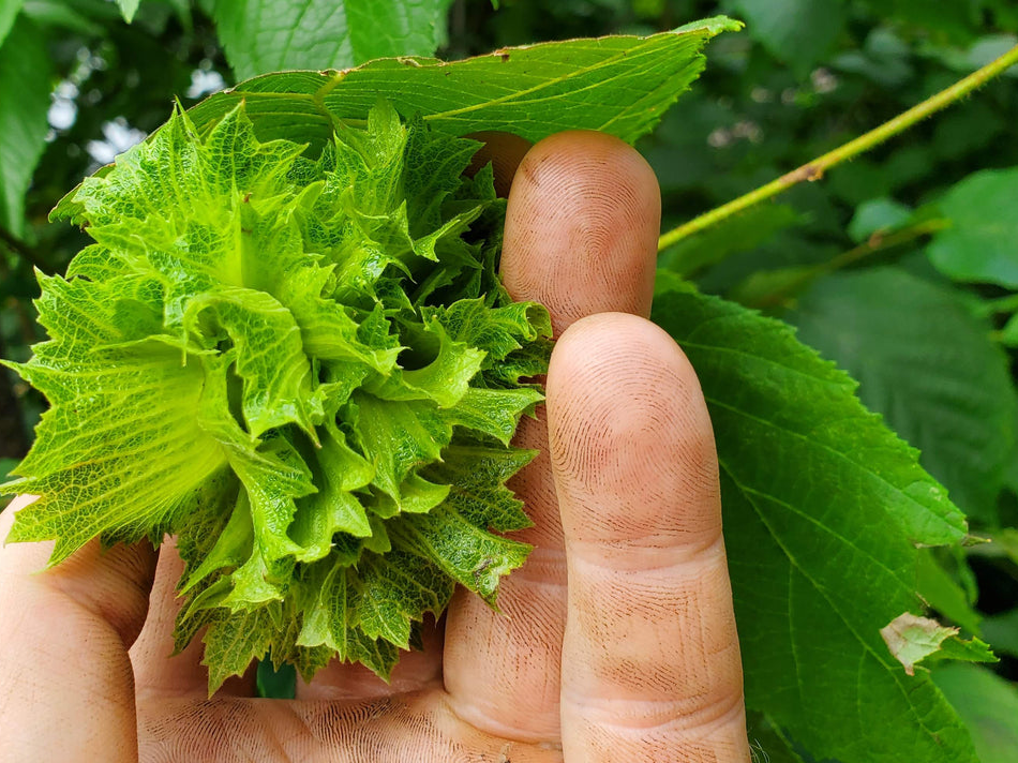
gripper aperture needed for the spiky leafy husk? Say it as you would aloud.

three inches

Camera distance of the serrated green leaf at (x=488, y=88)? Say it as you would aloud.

six inches

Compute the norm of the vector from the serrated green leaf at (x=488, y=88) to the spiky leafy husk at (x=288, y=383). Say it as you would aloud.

two inches

